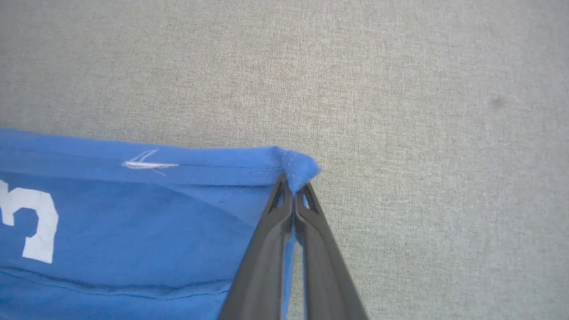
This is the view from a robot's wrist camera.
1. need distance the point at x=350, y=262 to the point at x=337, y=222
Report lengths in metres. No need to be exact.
0.03 metres
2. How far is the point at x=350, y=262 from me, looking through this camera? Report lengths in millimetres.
143 millimetres
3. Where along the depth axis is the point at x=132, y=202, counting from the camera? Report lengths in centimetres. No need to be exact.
15 centimetres
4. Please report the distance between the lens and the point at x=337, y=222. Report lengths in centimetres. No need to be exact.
15 centimetres
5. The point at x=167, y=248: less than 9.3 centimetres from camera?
no
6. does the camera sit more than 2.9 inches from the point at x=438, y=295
yes
